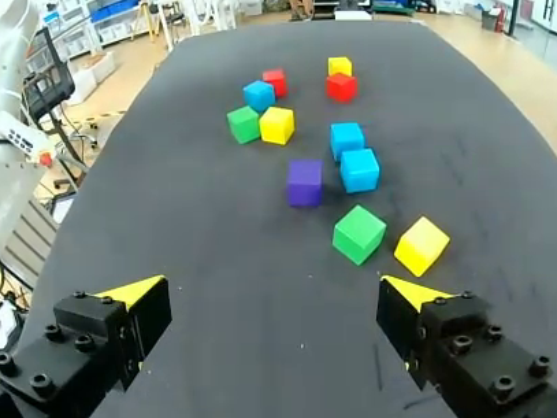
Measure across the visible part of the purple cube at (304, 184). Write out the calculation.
Physical span ~ 4.3 cm
Edges: (304, 159), (304, 206)
Apparent span = 206 - 159 = 47 px
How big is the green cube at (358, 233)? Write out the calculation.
Physical span ~ 3.8 cm
Edges: (344, 252), (373, 214)
Apparent span = sqrt((373 - 344)**2 + (252 - 214)**2) = 48 px
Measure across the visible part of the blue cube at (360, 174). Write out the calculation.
Physical span ~ 3.8 cm
Edges: (357, 151), (363, 190)
Apparent span = sqrt((363 - 357)**2 + (190 - 151)**2) = 39 px
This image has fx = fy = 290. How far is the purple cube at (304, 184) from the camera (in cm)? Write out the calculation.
Distance = focal length * physical span / apparent span = 290 * 4.3 / 47 = 26.5 cm
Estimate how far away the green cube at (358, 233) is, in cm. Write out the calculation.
Distance = focal length * physical span / apparent span = 290 * 3.8 / 48 = 23.0 cm
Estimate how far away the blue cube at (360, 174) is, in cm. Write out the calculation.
Distance = focal length * physical span / apparent span = 290 * 3.8 / 39 = 28.3 cm
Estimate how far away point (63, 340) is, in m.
0.052
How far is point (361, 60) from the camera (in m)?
0.488
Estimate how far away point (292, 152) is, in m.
0.327
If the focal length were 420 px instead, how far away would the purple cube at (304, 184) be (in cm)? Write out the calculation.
Distance = focal length * physical span / apparent span = 420 * 4.3 / 47 = 38.4 cm
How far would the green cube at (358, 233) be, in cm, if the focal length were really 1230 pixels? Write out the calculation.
Distance = focal length * physical span / apparent span = 1230 * 3.8 / 48 = 97.4 cm
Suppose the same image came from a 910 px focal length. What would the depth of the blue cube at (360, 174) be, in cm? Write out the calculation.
Distance = focal length * physical span / apparent span = 910 * 3.8 / 39 = 88.7 cm
